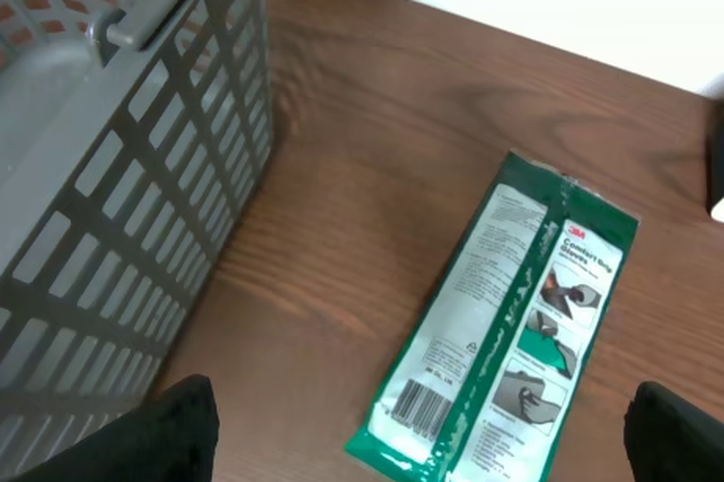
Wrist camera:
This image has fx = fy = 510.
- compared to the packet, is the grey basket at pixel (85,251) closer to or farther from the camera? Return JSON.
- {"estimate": "closer"}
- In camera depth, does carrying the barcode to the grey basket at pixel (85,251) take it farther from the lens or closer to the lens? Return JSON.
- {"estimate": "closer"}
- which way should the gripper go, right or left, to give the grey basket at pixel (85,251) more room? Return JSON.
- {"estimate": "right"}
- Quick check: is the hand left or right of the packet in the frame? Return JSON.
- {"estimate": "left"}
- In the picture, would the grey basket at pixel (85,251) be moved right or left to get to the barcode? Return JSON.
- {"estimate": "right"}
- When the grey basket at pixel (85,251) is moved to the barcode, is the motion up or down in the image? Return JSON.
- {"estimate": "down"}
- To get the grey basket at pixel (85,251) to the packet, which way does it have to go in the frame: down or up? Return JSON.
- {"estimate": "down"}
